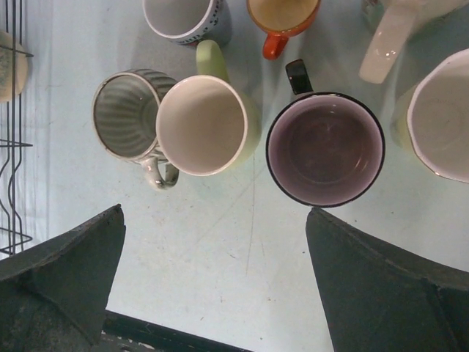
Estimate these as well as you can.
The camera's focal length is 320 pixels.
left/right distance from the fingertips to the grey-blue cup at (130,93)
Left by 9.5 cm
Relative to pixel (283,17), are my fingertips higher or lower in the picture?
Lower
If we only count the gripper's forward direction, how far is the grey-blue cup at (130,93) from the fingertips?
~20.9 cm
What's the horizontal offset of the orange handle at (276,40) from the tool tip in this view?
Right by 5.4 cm
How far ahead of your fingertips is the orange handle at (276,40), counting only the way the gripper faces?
~18.9 cm
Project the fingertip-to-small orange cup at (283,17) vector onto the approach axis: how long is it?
~20.0 cm
